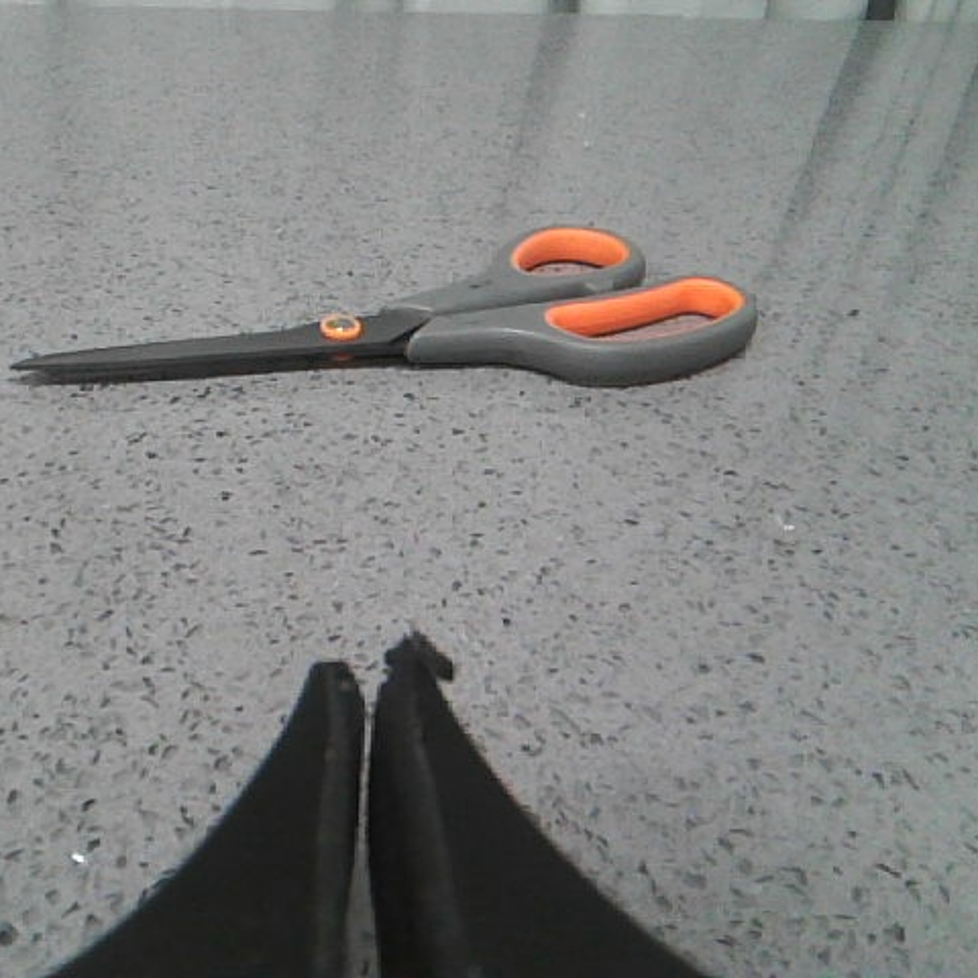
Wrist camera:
to reach the scissors at <430, 329> the gripper should move how much each direction in its frame
Answer:
Right by 18 mm, up by 10 mm, forward by 156 mm.
